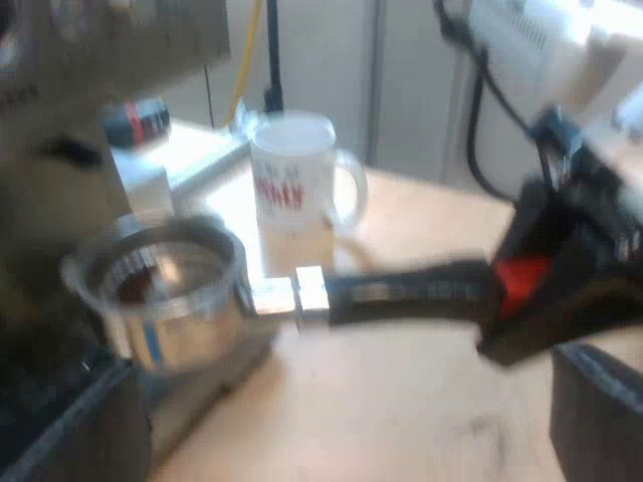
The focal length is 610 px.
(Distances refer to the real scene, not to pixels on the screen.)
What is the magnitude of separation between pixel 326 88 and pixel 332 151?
2.412 feet

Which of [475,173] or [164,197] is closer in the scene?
[164,197]

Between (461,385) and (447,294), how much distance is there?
0.20 m

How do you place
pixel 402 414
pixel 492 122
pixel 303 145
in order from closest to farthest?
pixel 402 414 → pixel 303 145 → pixel 492 122

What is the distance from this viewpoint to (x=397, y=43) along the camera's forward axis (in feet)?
3.80

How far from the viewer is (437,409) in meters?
0.42

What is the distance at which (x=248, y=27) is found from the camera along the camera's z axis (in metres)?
1.19

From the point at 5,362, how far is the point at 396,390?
0.25m

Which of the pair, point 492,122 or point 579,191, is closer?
point 579,191

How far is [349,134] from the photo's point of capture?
1299mm

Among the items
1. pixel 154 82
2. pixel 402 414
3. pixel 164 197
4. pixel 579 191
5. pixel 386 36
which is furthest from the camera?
pixel 386 36

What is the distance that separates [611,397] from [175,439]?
0.33 m

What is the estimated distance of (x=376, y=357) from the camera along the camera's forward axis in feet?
1.51

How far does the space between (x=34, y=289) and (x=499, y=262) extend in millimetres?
300

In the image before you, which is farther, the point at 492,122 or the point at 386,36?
the point at 492,122

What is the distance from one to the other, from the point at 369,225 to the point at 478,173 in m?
0.78

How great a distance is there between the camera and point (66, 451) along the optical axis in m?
0.09

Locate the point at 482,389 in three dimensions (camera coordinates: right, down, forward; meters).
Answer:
(0.109, 0.095, 0.436)

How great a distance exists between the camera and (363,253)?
1.879ft

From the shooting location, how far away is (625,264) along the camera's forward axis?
0.21 meters

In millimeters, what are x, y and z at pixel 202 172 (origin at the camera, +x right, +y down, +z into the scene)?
(-138, -91, 660)

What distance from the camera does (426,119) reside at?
123.6 cm

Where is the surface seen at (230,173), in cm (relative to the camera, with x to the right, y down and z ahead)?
(-11.4, -9.6, 69.8)
